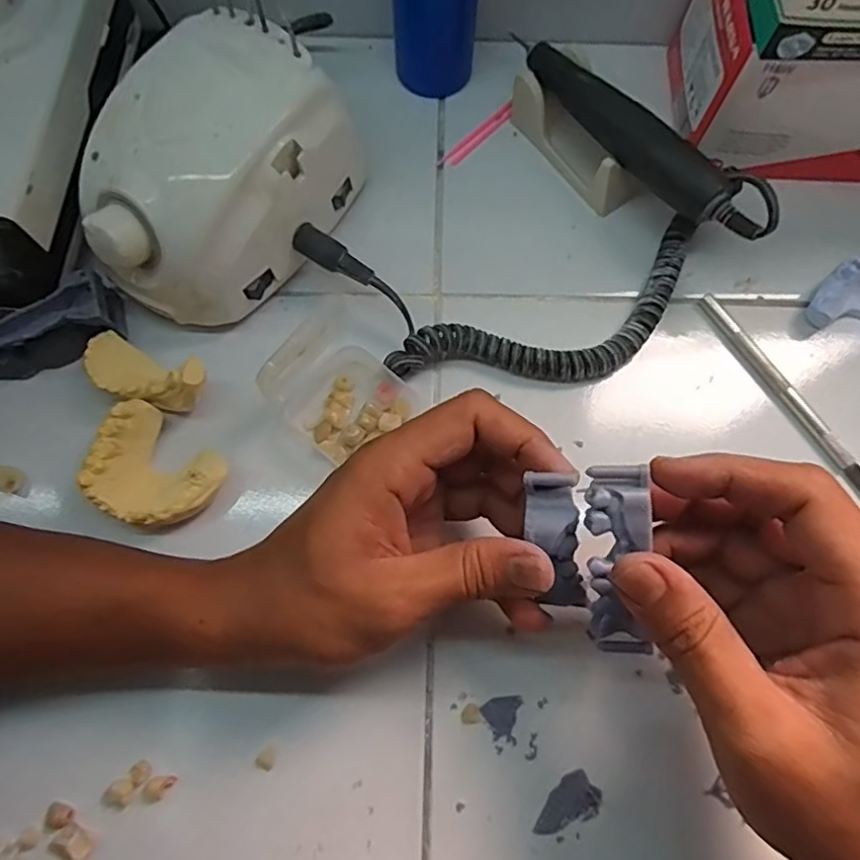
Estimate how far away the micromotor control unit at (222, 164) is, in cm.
30.4
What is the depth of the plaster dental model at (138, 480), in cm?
28.9
